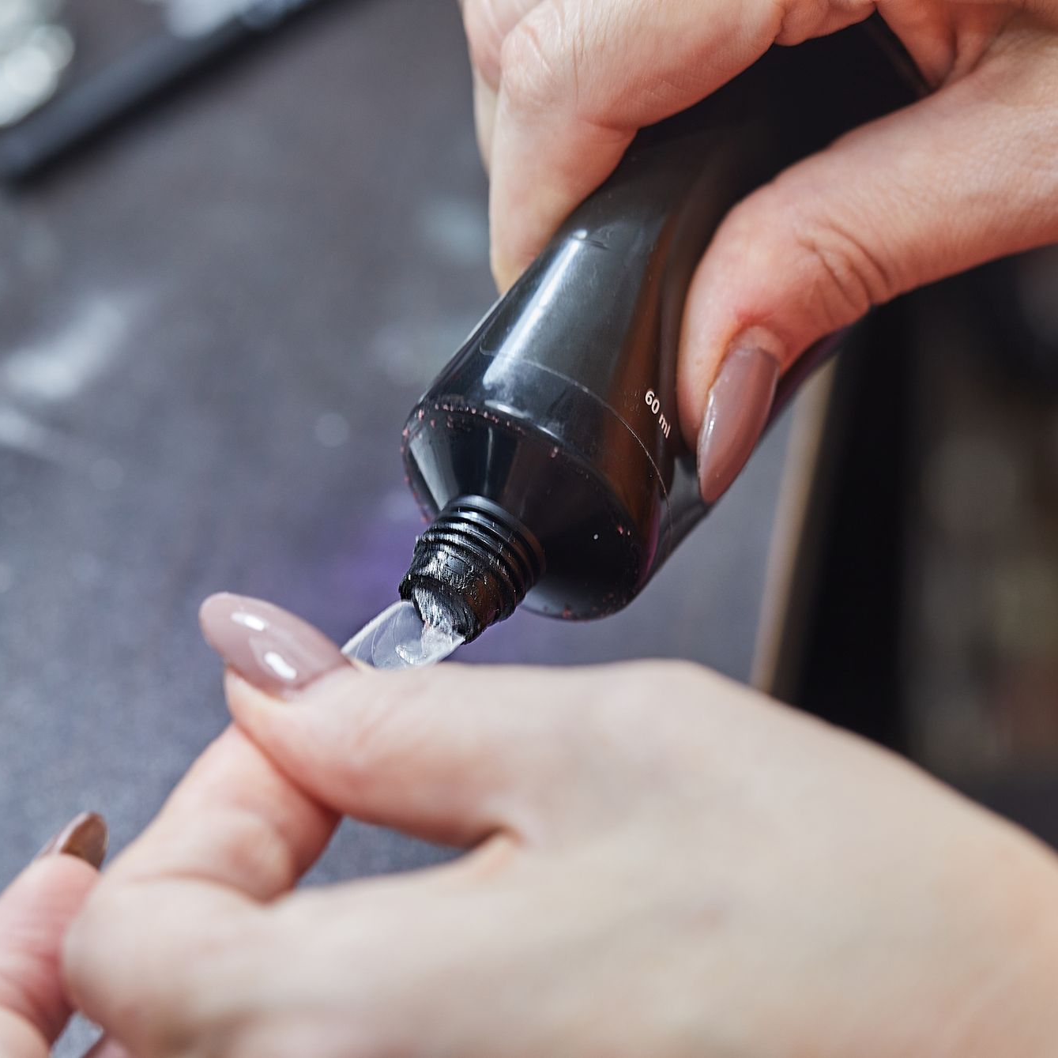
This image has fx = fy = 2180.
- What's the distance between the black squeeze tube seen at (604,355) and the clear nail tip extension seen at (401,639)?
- roughly 42 mm
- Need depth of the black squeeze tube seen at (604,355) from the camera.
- roughly 253 mm
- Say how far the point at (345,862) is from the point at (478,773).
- roughly 69 mm
